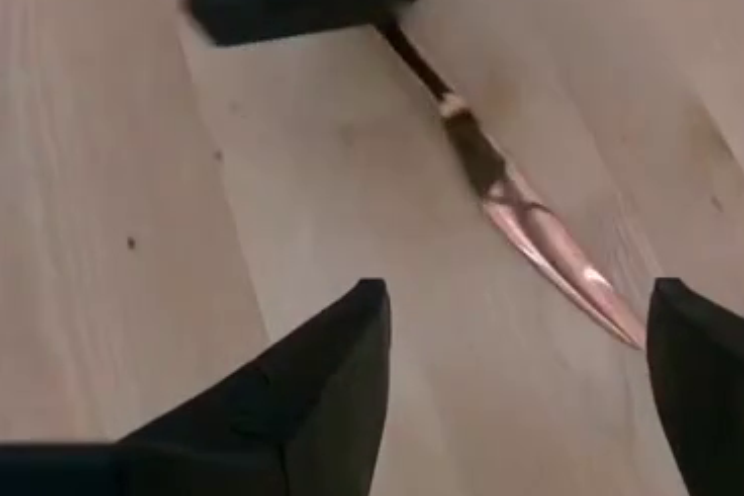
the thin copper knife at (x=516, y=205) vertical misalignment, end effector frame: down: 3.6 centimetres
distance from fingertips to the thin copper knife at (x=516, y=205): 14.0 centimetres
